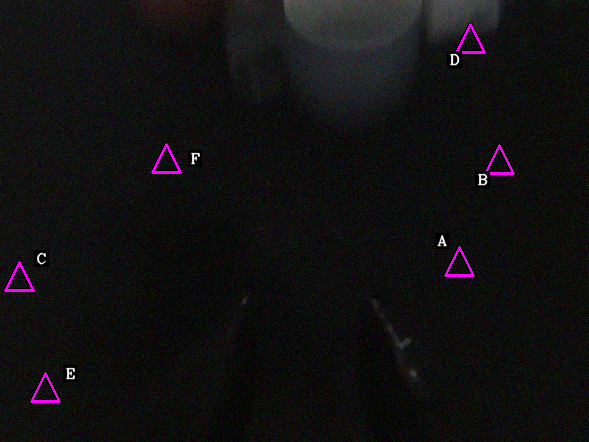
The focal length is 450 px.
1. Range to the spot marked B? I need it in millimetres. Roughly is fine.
263 mm
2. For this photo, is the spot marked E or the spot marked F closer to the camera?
the spot marked E
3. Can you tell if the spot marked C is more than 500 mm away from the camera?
no
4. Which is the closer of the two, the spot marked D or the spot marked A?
the spot marked A
